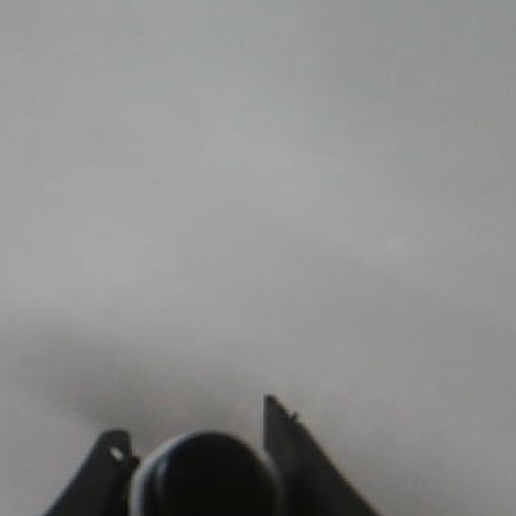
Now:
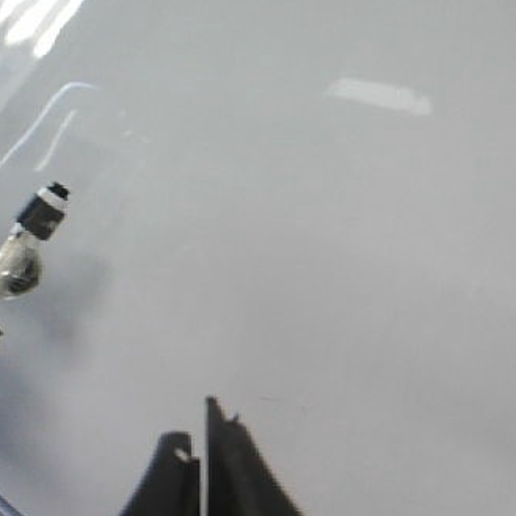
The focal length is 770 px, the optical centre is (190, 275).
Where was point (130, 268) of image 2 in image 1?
out of view
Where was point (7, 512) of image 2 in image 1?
out of view
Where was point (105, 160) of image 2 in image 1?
out of view
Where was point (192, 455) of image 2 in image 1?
on the gripper
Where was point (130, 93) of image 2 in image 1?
out of view
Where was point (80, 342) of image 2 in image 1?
out of view
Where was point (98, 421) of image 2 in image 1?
out of view
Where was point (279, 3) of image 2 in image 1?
out of view
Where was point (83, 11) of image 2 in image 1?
out of view
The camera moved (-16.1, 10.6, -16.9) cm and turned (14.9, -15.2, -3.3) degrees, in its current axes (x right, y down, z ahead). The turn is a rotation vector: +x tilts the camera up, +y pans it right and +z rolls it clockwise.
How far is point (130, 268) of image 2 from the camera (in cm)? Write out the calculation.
Same point in image 1: out of view, so can't triangulate
Depth ≈ 54.2 cm
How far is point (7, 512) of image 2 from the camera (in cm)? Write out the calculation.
Same point in image 1: out of view, so can't triangulate
Depth ≈ 65.0 cm
